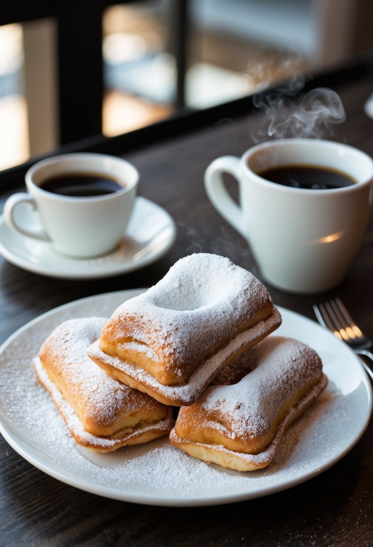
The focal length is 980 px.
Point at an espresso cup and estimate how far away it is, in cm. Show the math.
Pixel: (78, 212)
Edge pixels: (4, 215), (136, 195)
Apparent size = √((136 − 4)² + (215 − 195)²) = 134 px
Physical size ≈ 8.9 cm
Distance = focal length × physical size ÷ apparent size = 980 × 8.9 ÷ 134 = 65.1 cm
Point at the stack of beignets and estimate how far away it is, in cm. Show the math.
Pixel: (182, 369)
Edge pixels: (35, 371), (320, 365)
Apparent size = √((320 − 35)² + (371 − 365)²) = 285 px
Physical size ≈ 14.1 cm
Distance = focal length × physical size ÷ apparent size = 980 × 14.1 ÷ 285 = 48.5 cm
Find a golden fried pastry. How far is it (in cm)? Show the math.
Pixel: (185, 329)
Edge pixels: (108, 373), (262, 286)
Apparent size = √((262 − 108)² + (373 − 286)²) = 177 px
Physical size ≈ 8.7 cm
Distance = focal length × physical size ÷ apparent size = 980 × 8.7 ÷ 177 = 48.2 cm
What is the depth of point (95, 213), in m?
0.641
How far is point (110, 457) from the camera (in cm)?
47.8
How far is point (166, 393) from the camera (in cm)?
46.7
